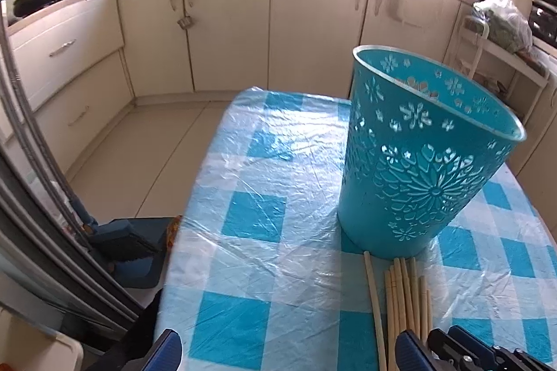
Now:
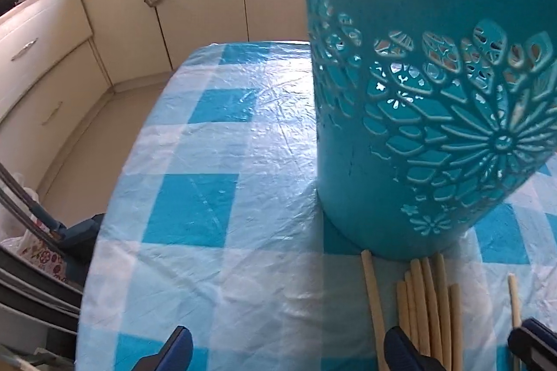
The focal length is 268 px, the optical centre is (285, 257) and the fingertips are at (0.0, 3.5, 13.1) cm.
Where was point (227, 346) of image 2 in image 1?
[282, 300]
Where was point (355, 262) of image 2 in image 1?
[360, 258]
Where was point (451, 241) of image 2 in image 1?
[420, 249]
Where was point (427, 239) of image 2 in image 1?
[403, 244]
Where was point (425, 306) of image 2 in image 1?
[402, 287]
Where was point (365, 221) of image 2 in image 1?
[367, 232]
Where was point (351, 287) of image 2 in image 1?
[357, 271]
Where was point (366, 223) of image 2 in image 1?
[368, 233]
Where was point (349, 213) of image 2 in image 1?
[358, 227]
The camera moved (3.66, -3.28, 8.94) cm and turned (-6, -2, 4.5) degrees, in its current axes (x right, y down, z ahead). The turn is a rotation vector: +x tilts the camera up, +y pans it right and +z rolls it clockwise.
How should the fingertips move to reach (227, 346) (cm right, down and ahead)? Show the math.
Same point in image 1: (282, 300)
Lens distortion: small
With the camera's turn undone = (282, 300) rotated by (6, 2, -4.5) degrees = (294, 271)
Parallax in y = 271 - 346 = -75 px
Pixels from centre = 271 - 257 = 14 px
Depth = (focal length · move down - pixels from centre · move ahead) / parallax = (268 · (-3.28) - 14 · 8.94) / (-75) = (-879.04 - 125.16) / (-75) = -1004.2 / (-75) = 13.4 cm
Right of the camera ≈ -3.0 cm
Down from the camera ≈ 4.7 cm
From the fingertips = (right, down, depth) - fingertips = (-3.0, 4.7, 13.4) - (0.0, 3.5, 13.1) = (-3.0, 1.2, 0.3) cm
Between the fingers? maybe
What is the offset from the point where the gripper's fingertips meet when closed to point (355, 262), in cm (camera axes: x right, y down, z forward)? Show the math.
Same point in image 1: (360, 258)
Lens distortion: small
With the camera's turn undone = (360, 258) rotated by (6, 2, -4.5) degrees = (369, 223)
Parallax in y = 223 - 262 = -39 px
Pixels from centre = 223 - 257 = -34 px
Depth = (focal length · move down - pixels from centre · move ahead) / parallax = (268 · (-3.28) - (-34) · 8.94) / (-39) = (-879.04 - (-303.96)) / (-39) = -575.08 / (-39) = 14.7 cm
Right of the camera ≈ 4.0 cm
Down from the camera ≈ 0.3 cm
From the fingertips = (right, down, depth) - fingertips = (4.0, 0.3, 14.7) - (0.0, 3.5, 13.1) = (4.0, -3.2, 1.6) cm
Between the fingers? no
